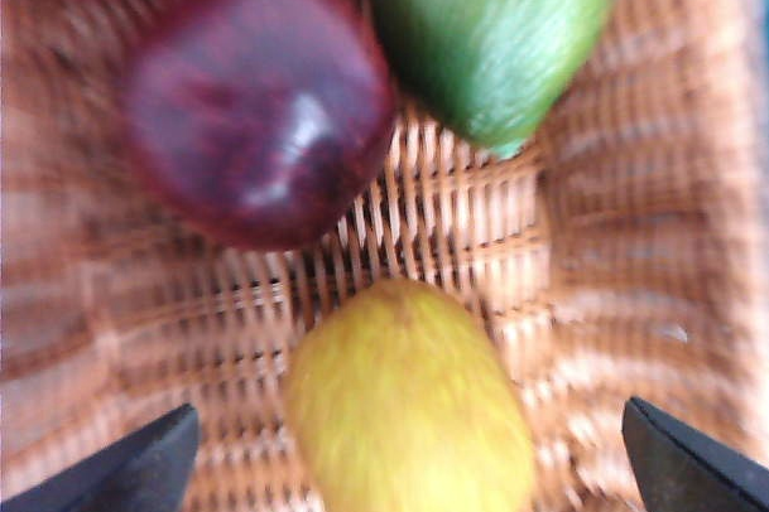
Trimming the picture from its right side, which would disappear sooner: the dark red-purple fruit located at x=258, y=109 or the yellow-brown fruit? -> the yellow-brown fruit
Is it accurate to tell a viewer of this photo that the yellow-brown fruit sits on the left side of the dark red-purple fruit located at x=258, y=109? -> no
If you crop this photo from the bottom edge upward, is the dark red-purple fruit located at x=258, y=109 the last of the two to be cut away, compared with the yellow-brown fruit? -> yes
